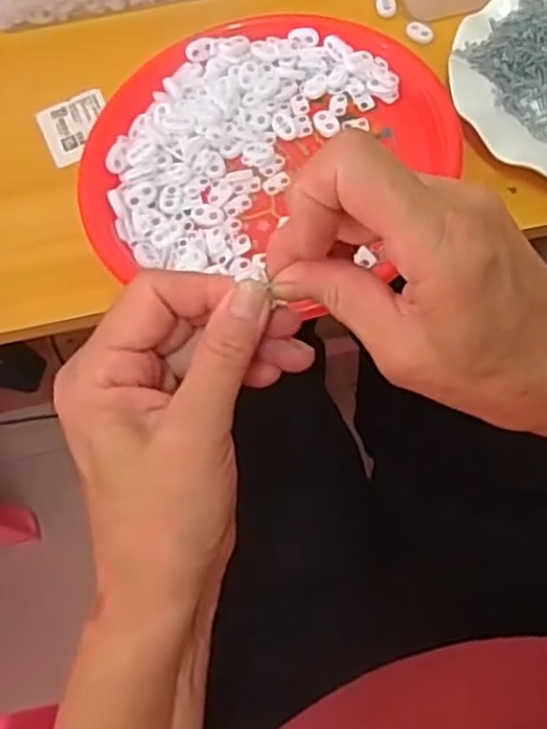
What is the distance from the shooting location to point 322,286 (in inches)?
10.65

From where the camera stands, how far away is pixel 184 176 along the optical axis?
0.494 metres

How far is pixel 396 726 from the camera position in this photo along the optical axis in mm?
364

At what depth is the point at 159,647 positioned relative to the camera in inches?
11.21

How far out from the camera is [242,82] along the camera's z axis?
50.5 cm

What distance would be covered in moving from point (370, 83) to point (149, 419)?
32.3cm

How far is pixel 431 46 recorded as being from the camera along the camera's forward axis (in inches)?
20.23

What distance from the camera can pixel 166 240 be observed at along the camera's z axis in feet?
1.567

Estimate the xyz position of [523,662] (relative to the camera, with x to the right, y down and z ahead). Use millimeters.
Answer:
(116, 131, 366)

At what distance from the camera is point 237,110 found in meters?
0.500

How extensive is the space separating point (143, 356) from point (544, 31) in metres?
0.381

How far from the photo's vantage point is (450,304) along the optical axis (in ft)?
0.735

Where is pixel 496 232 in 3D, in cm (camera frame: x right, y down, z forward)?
(7.0, -4.2, 22.8)

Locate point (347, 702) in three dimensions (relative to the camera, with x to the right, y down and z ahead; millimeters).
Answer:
(37, 148, 379)

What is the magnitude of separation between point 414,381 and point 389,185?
70mm
